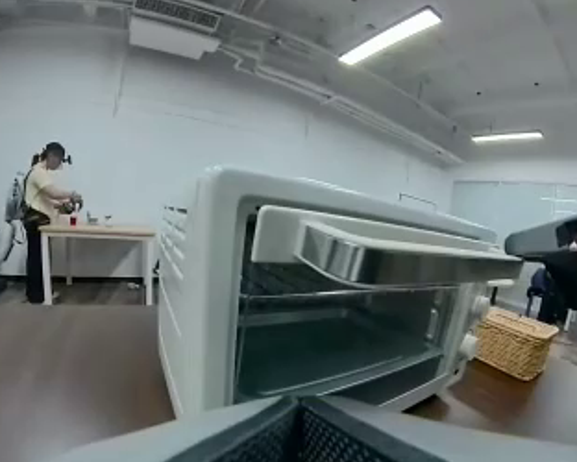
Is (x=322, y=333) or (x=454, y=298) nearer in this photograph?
(x=454, y=298)

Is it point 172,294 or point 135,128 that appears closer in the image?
point 172,294

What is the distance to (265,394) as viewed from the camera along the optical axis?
22.3cm

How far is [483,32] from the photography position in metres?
2.762

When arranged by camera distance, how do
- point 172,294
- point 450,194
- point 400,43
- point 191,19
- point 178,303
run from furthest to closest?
point 450,194, point 400,43, point 191,19, point 172,294, point 178,303

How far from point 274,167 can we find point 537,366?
3.774m

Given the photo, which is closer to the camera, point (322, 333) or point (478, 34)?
point (322, 333)

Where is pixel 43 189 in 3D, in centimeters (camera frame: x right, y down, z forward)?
(-219.1, -42.8, 207.3)

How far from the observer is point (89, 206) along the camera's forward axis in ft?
9.434

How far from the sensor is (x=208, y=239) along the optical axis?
6.34 inches

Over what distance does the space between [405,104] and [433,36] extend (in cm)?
149.6

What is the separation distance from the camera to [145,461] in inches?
2.21

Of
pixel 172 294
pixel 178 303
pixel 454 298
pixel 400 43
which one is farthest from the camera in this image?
pixel 400 43

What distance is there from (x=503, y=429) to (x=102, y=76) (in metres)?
4.144

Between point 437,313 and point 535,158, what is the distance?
636.5 centimetres

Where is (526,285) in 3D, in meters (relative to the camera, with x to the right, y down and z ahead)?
(4.278, 0.880, 4.035)

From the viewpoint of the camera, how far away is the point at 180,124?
329.8 cm

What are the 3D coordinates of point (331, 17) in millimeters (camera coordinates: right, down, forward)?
(529, -2752, 3161)

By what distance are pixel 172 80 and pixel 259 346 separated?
3.783 meters

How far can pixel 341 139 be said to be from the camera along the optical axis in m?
4.409

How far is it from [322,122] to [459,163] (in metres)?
3.663

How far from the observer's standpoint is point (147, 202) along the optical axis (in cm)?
318.7

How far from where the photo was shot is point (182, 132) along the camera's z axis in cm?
331.9
